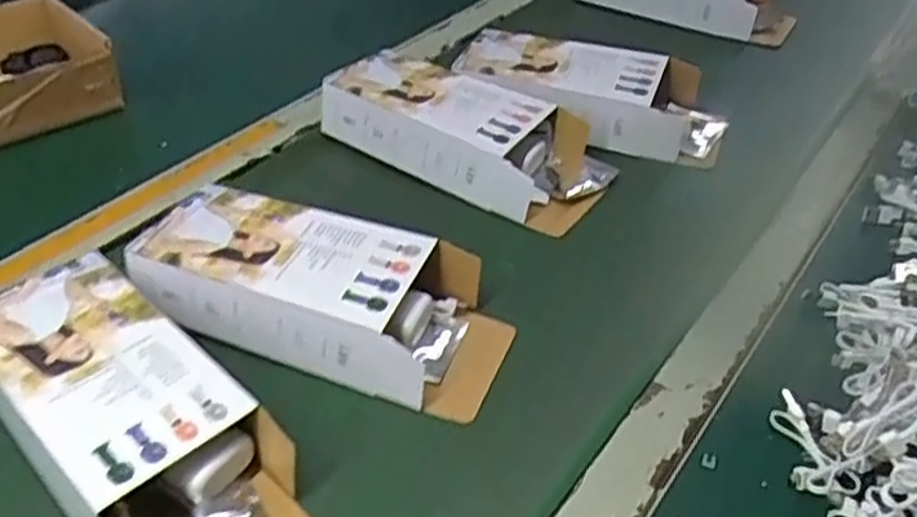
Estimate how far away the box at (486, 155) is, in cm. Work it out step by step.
Edge pixels: (322, 81), (603, 195)
Real size ≈ 27.1 cm
Size in pixels = √((603 − 322)² + (195 − 81)²) = 303 px
Focal length ≈ 820 px
Depth = focal length × real size / size in pixels = 820 × 27.1 / 303 = 73.3 cm
